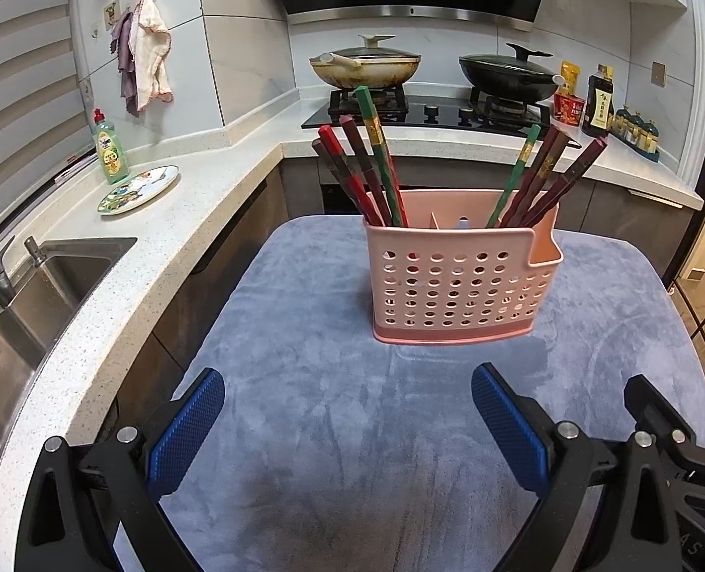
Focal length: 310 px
Q: From this vantage point, how far off is the surface at (x=236, y=90), in centimeters?
A: About 64.3 cm from the camera.
Q: is the camera less than 60 cm away from the surface at (x=133, y=345)
Return a boolean.
A: true
Q: Taking the surface at (x=326, y=158) as the reference, how far behind it is the surface at (x=286, y=435) in depth, in centimeters?
A: I'd say 7.0 cm.
Q: Where along the depth axis is the surface at (x=413, y=474), counting from the camera, in centimeters?
A: The surface at (x=413, y=474) sits about 22.0 cm away.
Q: How much distance separates the camera from the surface at (x=219, y=147), in centimeters?
A: Approximately 66.0 cm.
Q: Checking: how far is the surface at (x=238, y=333) from my camera right now, in centimeters?
A: Roughly 34.5 cm from the viewpoint.
Q: How far is the surface at (x=133, y=345) from the surface at (x=238, y=333), in centimeters?
A: It comes to 13.0 cm.
